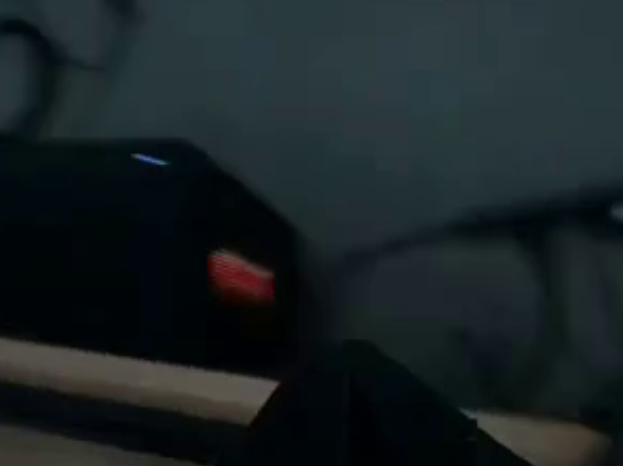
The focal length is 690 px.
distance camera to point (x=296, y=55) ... 129.9 centimetres
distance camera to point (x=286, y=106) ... 128.5 centimetres
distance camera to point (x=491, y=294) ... 112.5 centimetres
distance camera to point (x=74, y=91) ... 141.5 centimetres
